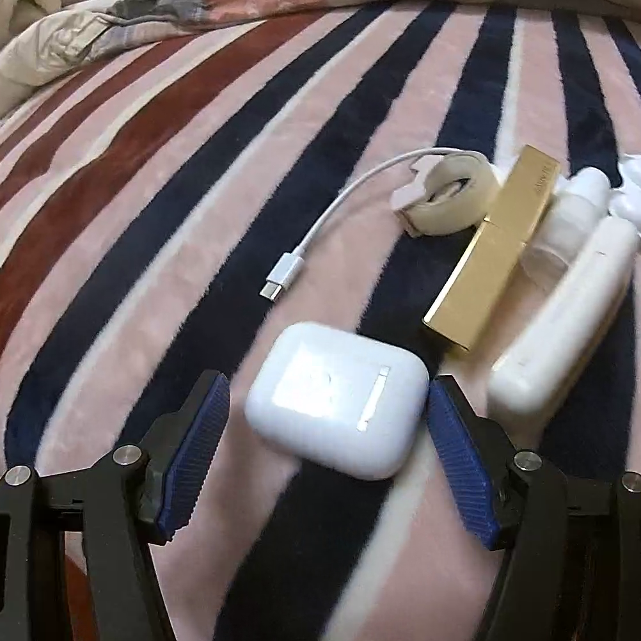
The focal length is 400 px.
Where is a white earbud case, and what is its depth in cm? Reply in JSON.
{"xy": [338, 397], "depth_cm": 10.7}
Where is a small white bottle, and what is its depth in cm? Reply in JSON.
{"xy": [575, 211], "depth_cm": 12.4}
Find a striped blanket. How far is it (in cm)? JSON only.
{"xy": [169, 203], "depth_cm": 19.9}
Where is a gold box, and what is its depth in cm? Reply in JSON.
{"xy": [496, 270], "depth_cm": 12.0}
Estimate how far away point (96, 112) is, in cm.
31.2
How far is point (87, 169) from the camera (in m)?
0.25
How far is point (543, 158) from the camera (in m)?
0.13
